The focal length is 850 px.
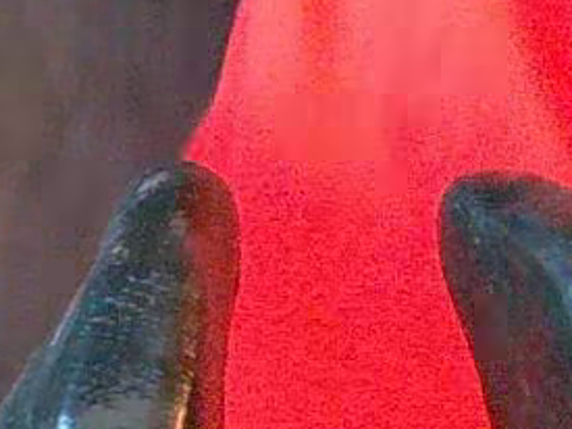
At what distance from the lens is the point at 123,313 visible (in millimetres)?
66

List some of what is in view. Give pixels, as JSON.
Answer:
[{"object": "red pillow", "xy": [554, 9]}]

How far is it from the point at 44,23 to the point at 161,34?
5.0cm

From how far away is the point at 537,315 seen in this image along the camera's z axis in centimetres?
7.4

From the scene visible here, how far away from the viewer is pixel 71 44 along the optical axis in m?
0.329

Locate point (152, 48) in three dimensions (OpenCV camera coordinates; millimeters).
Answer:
(-52, -65, 325)

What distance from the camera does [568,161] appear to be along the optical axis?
0.508ft

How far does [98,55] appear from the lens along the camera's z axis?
32.5 cm

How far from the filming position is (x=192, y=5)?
0.336m

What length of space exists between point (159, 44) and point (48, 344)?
0.894 ft

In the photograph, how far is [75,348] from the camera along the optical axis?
0.064 meters

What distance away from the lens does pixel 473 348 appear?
0.321 ft

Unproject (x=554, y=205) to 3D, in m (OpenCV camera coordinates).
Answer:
(0.026, -0.001, 0.083)
